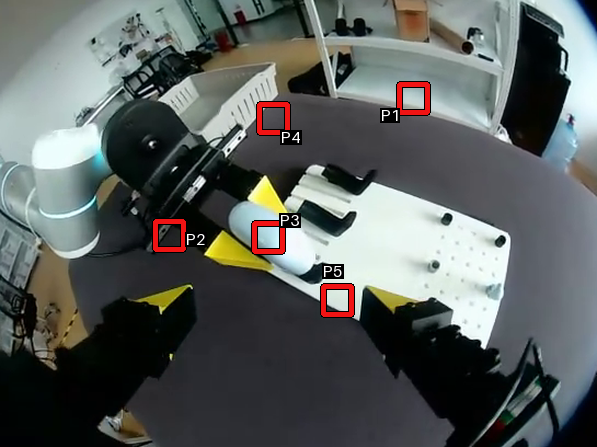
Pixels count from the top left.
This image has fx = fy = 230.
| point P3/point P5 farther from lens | point P5 |
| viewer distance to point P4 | 41.9 cm |
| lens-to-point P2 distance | 33.9 cm |
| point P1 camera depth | 121.3 cm |
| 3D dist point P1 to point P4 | 128.1 cm |
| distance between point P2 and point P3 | 29.7 cm |
